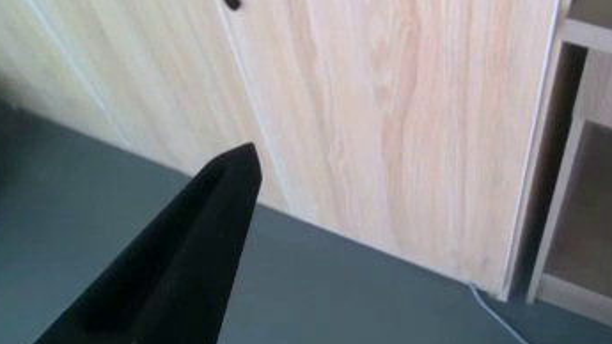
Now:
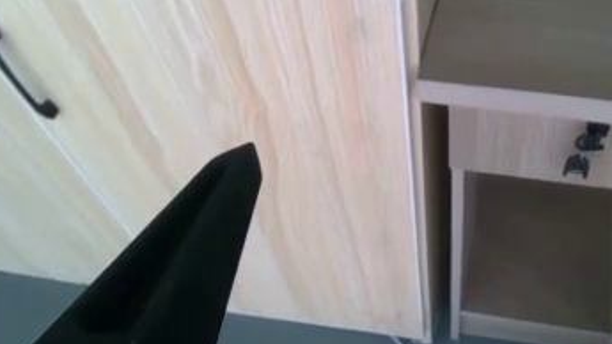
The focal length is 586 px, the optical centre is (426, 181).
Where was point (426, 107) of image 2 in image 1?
[567, 47]
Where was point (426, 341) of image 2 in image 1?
[502, 297]
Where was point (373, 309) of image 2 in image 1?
[462, 250]
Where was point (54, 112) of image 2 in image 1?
[237, 5]
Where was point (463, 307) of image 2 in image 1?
[546, 269]
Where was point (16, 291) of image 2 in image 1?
[150, 176]
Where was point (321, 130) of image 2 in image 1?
[465, 56]
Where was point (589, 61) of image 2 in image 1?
out of view
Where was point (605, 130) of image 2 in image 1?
out of view
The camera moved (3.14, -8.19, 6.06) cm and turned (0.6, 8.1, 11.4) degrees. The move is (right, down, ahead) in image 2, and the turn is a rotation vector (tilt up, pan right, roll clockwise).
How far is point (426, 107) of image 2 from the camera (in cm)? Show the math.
In image 1: (567, 47)
Lens distortion: small
Corrected for the turn = (567, 47) rotated by (-0.6, -8.1, -11.4) degrees = (454, 40)
Disparity in y = 40 − 107 = -67 px
Pixels from centre = 40 − 181 = -141 px
Depth = (focal length × move down − pixels from centre × move ahead) / disparity = (586 × (-8.19) − (-141) × 6.06) / (-67) = (-4799.34 − (-854.46)) / (-67) = -3944.88 / (-67) = 58.9 cm
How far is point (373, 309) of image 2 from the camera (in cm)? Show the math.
In image 1: (462, 250)
Lens distortion: small
Corrected for the turn = (462, 250) rotated by (-0.6, -8.1, -11.4) degrees = (393, 256)
Disparity in y = 256 − 309 = -53 px
Pixels from centre = 256 − 181 = 75 px
Depth = (focal length × move down − pixels from centre × move ahead) / disparity = (586 × (-8.19) − 75 × 6.06) / (-53) = (-4799.34 − 454.5) / (-53) = -5253.84 / (-53) = 99.1 cm
